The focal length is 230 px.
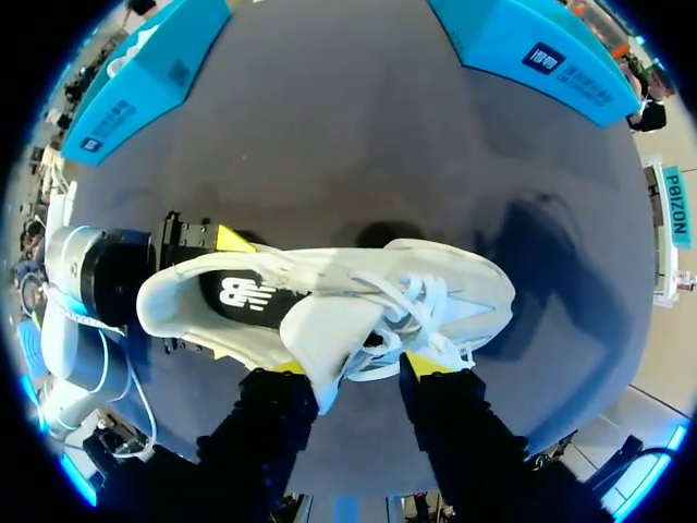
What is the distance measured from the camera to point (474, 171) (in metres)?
0.206

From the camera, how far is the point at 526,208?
0.208 m

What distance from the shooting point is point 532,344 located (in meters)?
0.217

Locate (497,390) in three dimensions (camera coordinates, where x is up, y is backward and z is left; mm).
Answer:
(-152, -219, -165)

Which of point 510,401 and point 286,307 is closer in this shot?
point 286,307

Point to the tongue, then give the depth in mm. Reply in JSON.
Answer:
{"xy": [327, 338], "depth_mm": 111}

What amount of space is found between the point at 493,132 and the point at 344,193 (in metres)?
0.193

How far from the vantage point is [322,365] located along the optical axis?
0.340 ft

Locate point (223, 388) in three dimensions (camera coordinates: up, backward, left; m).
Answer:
(-0.151, -0.219, 0.176)

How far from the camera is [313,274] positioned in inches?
4.87

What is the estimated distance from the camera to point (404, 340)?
0.419 feet

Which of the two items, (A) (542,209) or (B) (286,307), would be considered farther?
(A) (542,209)

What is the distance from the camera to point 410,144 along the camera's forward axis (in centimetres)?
20.5

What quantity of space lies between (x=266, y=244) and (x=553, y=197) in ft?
1.130

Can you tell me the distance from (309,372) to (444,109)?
0.908 feet

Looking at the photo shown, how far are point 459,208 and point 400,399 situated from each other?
0.210m

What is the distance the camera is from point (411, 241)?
196 mm
